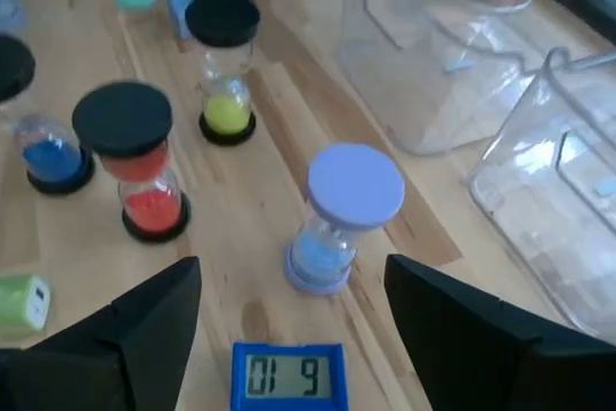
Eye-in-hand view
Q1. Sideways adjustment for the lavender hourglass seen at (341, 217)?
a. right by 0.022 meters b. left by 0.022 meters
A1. a.

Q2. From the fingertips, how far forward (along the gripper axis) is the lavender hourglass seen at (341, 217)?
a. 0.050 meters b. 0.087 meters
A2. a.

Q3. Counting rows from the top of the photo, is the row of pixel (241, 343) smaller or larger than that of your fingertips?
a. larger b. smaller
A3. a.

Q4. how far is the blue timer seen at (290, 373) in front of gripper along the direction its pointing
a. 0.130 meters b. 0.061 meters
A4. b.

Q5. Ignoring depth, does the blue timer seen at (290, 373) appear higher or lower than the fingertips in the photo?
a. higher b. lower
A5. b.

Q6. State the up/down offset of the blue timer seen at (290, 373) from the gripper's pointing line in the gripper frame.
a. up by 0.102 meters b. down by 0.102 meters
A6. b.

